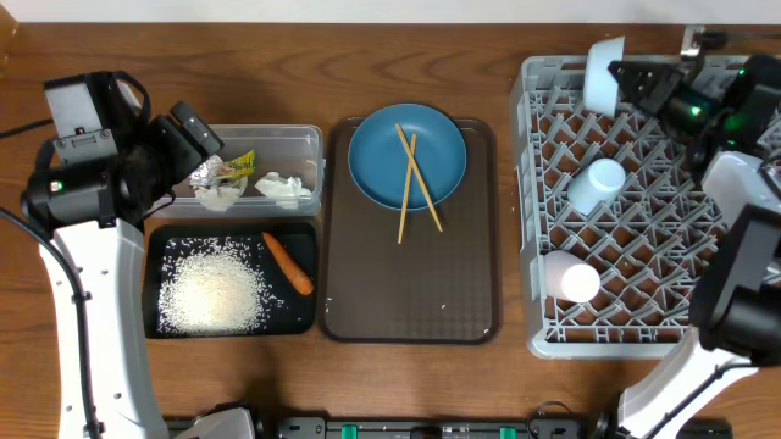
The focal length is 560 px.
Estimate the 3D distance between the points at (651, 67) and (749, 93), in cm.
14.3
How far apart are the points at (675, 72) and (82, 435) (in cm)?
76.5
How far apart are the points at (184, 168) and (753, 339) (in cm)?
59.2
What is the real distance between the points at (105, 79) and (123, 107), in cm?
3.0
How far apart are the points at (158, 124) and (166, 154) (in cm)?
3.6
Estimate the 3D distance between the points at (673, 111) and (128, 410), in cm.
73.4
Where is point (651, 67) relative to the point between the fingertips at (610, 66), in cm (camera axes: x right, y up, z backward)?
4.0, -1.3, 4.2
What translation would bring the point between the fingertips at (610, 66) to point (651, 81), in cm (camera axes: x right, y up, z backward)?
4.2, -3.1, 3.8
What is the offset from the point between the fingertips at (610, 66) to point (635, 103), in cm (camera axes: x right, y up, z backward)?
2.1, -6.1, 3.4
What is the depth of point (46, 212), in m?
0.431
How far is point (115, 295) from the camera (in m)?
0.418
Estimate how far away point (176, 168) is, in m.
0.612
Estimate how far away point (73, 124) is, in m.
0.479
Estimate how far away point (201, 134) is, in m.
0.625
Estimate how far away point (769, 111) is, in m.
0.670
